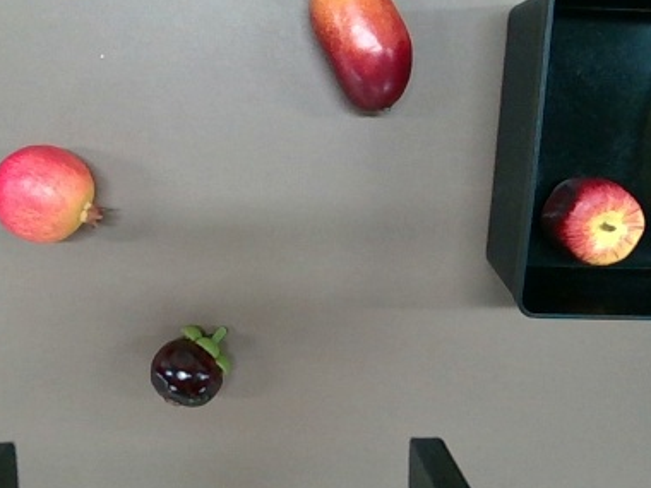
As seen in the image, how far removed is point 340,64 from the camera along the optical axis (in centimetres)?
49.7

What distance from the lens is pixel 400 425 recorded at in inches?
24.86

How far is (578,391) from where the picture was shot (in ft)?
2.10

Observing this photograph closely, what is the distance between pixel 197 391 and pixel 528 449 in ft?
1.04

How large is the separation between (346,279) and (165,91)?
0.734 ft

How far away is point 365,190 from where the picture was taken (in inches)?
22.40

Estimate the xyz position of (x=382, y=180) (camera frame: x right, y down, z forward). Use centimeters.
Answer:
(4.7, -5.4, 56.9)

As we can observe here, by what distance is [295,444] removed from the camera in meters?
0.63

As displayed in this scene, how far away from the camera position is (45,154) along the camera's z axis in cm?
48.6

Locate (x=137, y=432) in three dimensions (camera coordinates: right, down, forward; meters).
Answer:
(-0.174, 0.174, 0.610)

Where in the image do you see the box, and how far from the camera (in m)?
(516,146), 0.515 m

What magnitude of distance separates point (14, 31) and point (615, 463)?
0.66 m

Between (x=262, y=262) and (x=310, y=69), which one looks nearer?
(x=310, y=69)

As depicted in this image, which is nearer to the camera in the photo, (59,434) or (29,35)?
(29,35)

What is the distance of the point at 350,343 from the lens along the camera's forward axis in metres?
0.60

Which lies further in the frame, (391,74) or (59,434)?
(59,434)

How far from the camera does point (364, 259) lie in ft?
1.92

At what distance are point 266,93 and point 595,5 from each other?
0.27 m
